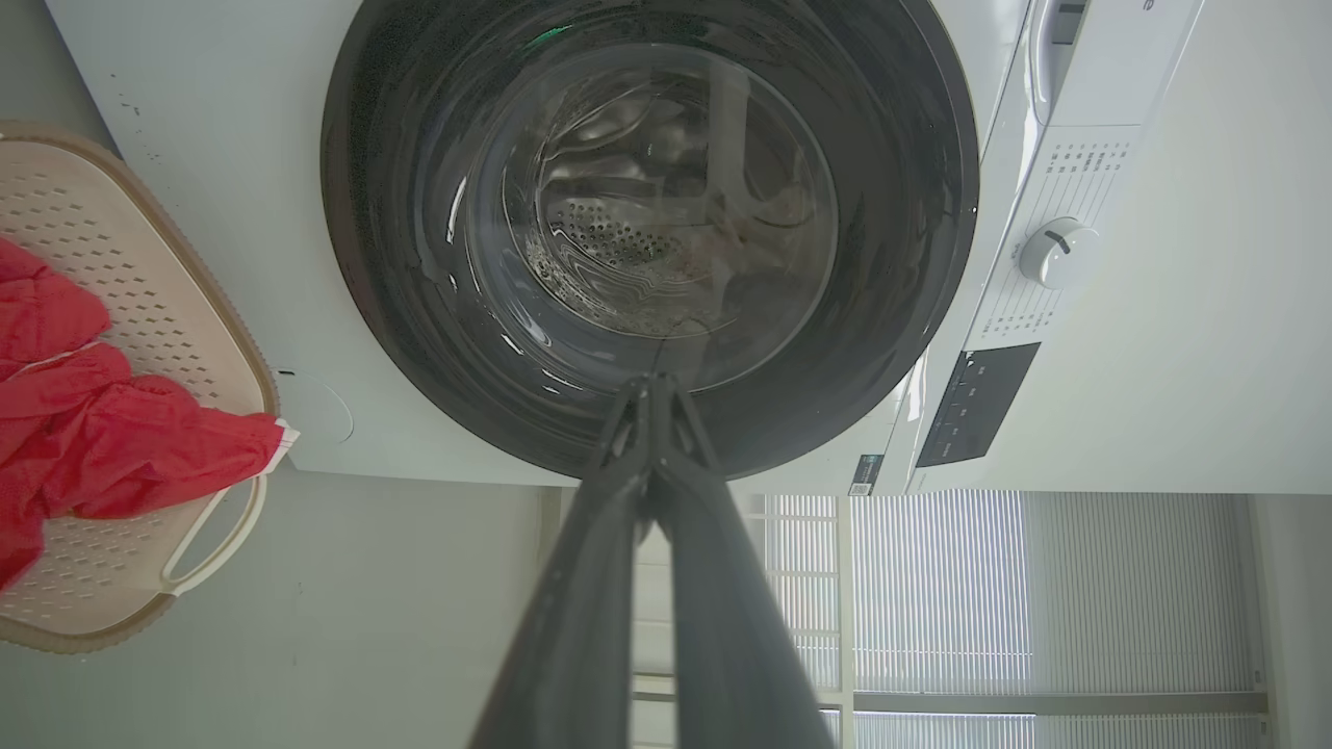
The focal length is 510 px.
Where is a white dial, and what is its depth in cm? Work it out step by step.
Location: (1061, 246)
Endpoints: (1042, 285), (1075, 220)
Size in pixels = √((1075 - 1042)² + (285 - 220)²) = 73 px
Real size ≈ 5.7 cm
Distance = focal length × real size / size in pixels = 510 × 5.7 / 73 = 39.8 cm
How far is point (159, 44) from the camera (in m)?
0.360
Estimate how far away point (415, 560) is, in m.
0.953
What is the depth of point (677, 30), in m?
0.346
